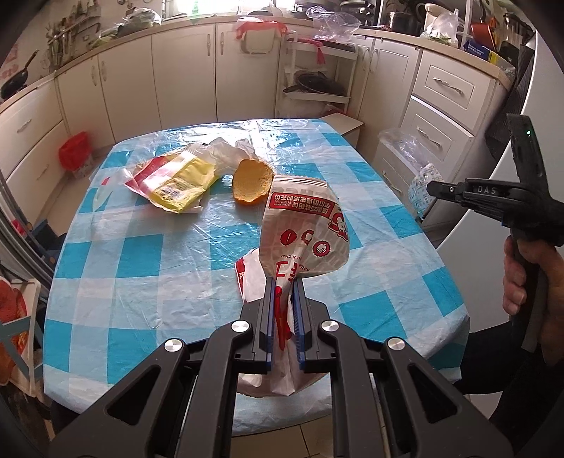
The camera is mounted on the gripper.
The yellow packet near column 179, row 181 sits 258 mm from the camera.
Pixel column 287, row 364 is at a depth of 92 mm.
Relative to the camera, the checked worktop near column 140, row 267 sits at a depth of 191 mm.
In this image, the depth of the white-and-red paper bag near column 302, row 232 is roughly 125 mm.
In this image, the depth of pixel column 406, row 235 is roughly 245 mm.
In this photo, of pixel column 273, row 213 and pixel column 165, row 144, the one closer to the camera is pixel column 273, row 213.
In the comparison between pixel column 313, row 379 and pixel column 353, row 159, the closer to the camera is pixel column 313, row 379.
